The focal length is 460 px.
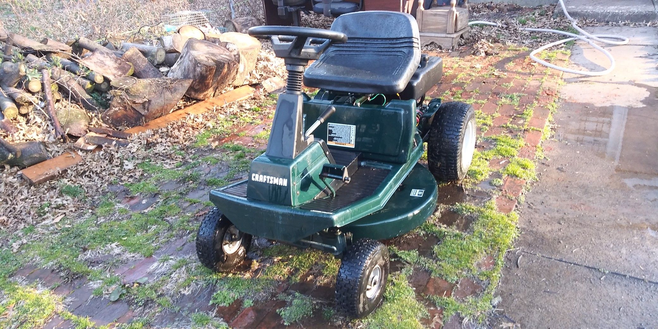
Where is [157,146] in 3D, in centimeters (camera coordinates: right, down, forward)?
(-180, -19, 477)

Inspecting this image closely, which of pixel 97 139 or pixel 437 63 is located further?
pixel 97 139

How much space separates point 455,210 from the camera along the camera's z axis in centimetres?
331

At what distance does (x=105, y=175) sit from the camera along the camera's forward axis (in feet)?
13.9

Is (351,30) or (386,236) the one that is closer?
(386,236)

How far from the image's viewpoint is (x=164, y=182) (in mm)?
4082

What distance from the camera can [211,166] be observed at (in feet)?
14.1

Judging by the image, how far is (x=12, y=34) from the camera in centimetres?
583

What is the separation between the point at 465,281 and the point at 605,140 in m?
2.53

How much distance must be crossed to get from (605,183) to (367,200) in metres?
2.22

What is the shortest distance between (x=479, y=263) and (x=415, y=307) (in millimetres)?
564

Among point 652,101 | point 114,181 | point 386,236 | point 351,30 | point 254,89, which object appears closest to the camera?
point 386,236

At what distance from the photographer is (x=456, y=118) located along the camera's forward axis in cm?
336

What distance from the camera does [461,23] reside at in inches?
301

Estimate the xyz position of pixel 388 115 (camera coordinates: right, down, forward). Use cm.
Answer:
(37, -31, 287)

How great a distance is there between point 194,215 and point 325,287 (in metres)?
1.35

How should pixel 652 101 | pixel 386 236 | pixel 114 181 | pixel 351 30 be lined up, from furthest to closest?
1. pixel 652 101
2. pixel 114 181
3. pixel 351 30
4. pixel 386 236

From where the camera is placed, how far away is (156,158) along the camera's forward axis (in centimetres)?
455

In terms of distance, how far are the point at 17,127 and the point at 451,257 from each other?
14.4 ft

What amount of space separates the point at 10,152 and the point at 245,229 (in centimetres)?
301

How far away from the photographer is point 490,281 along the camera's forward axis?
260cm

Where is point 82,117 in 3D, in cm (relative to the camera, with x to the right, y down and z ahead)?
(-265, -51, 490)

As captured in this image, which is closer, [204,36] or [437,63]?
[437,63]
